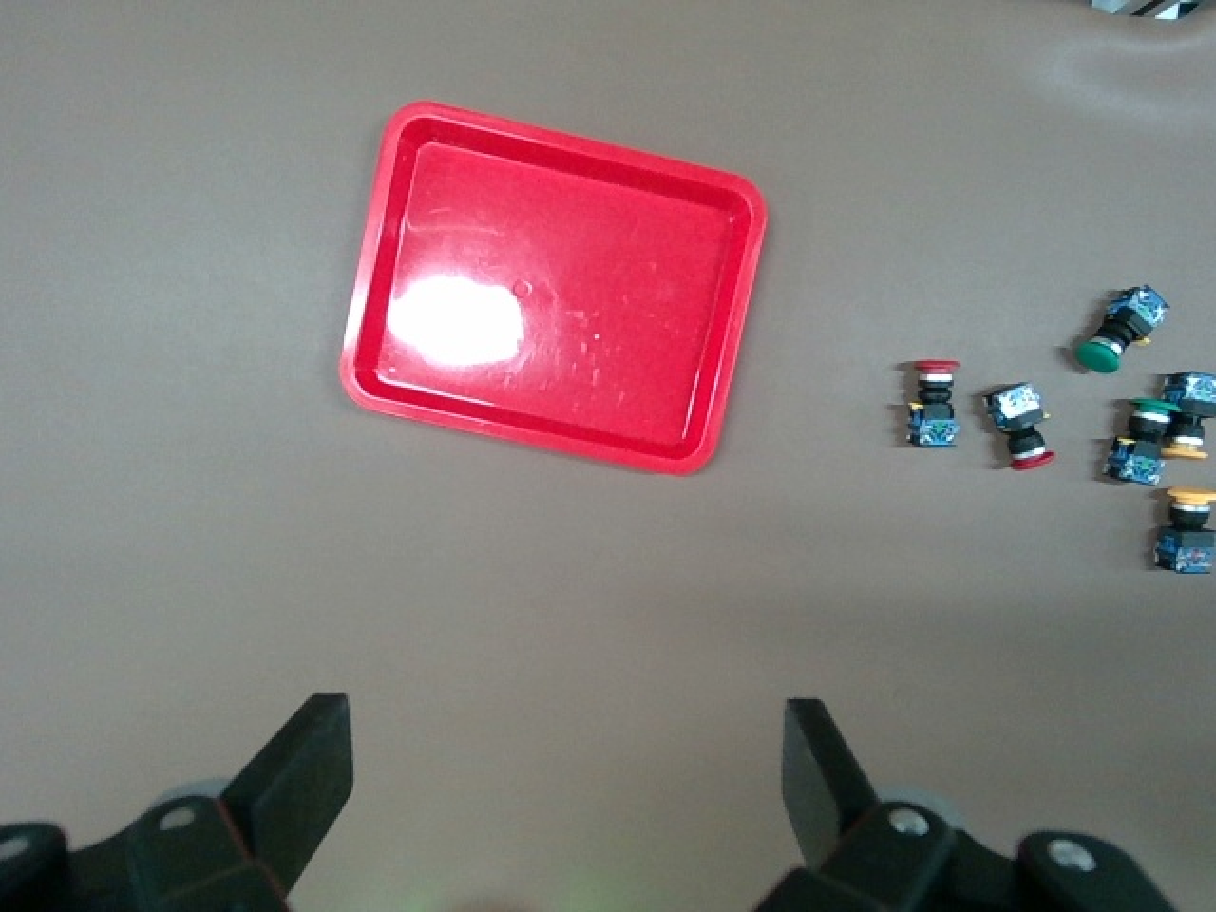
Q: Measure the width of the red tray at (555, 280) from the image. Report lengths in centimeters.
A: Looks like 32.9 cm.
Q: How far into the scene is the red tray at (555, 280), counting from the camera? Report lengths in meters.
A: About 0.657 m from the camera.
